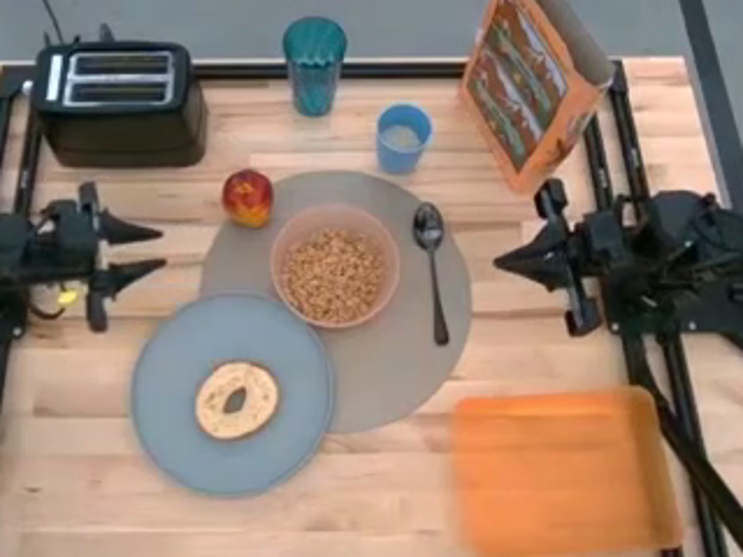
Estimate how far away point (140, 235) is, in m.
0.926
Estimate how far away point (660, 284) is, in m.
0.917
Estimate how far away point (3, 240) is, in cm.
79.3
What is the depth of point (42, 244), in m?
0.872
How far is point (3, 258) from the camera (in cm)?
79.0
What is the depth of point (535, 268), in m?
0.847
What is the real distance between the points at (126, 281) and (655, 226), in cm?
61.4
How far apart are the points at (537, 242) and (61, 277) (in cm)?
56.1
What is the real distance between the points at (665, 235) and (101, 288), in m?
0.634
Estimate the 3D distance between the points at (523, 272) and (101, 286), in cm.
49.4
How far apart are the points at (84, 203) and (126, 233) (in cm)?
6.3
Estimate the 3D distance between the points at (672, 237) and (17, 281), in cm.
73.6
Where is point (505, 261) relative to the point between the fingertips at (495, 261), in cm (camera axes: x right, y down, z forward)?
0.9, -0.1, -0.6
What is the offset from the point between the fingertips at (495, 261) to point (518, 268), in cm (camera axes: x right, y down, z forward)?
2.4, 0.7, -0.9
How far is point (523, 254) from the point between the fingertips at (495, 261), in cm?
3.3
